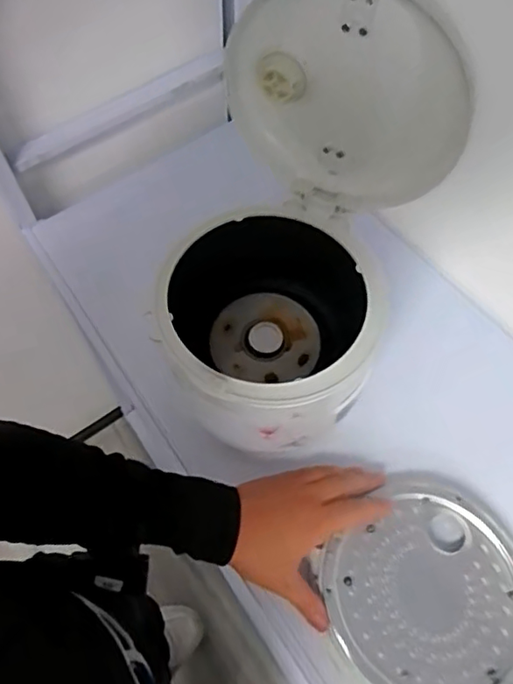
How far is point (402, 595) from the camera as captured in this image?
56.7cm

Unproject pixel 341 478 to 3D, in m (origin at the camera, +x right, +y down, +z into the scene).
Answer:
(0.082, 0.133, 0.585)

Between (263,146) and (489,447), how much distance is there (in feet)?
1.535

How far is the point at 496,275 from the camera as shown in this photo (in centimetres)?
68.1

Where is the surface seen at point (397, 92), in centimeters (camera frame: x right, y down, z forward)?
(11.9, -21.1, 46.8)

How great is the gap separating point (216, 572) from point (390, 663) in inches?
39.14

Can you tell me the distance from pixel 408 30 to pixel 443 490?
430 mm

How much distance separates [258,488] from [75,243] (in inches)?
19.33

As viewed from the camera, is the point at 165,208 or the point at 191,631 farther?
the point at 191,631

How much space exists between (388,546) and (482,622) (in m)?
0.097

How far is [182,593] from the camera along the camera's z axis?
1473mm

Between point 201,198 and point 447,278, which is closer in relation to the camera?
point 447,278

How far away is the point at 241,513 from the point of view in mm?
534

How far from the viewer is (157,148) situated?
89.9cm

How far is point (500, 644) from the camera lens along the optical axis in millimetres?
549

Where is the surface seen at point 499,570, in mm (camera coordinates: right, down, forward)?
(225, 210, 575)

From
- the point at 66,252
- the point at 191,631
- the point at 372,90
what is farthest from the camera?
the point at 191,631

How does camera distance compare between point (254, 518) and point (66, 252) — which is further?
point (66, 252)

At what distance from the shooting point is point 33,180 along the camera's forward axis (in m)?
0.800

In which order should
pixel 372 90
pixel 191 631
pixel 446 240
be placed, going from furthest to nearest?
1. pixel 191 631
2. pixel 446 240
3. pixel 372 90

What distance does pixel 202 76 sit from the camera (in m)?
0.820

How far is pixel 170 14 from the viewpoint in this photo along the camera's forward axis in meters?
0.868
